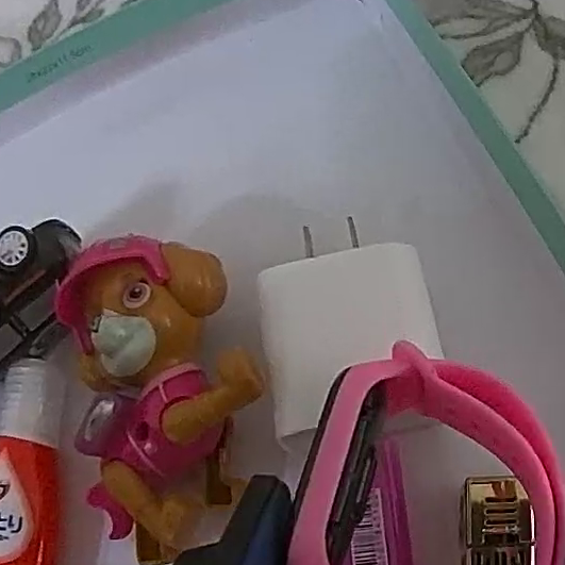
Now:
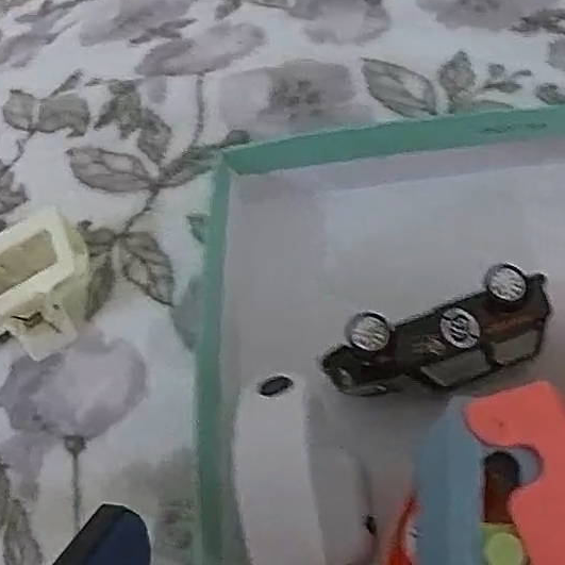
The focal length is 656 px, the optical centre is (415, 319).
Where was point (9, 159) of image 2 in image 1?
out of view
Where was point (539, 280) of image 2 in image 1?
[50, 229]
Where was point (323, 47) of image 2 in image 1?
out of view
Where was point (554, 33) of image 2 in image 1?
out of view
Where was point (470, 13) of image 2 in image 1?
out of view
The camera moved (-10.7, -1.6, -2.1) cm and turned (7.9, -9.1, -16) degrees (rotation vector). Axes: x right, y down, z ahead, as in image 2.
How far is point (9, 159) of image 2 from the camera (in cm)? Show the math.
Match in image 1: out of view, so can't triangulate
Estimated depth ≈ 29.1 cm
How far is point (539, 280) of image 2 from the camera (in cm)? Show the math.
Match in image 1: (50, 229)
Lens distortion: too large to triangulate
Estimated depth ≈ 19.9 cm
